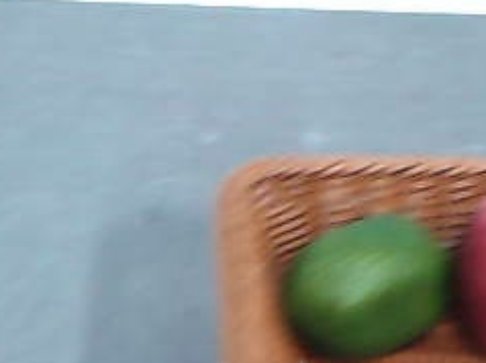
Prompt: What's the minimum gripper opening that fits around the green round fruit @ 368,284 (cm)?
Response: 7.1 cm

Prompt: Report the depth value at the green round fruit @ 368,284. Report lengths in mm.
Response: 367 mm

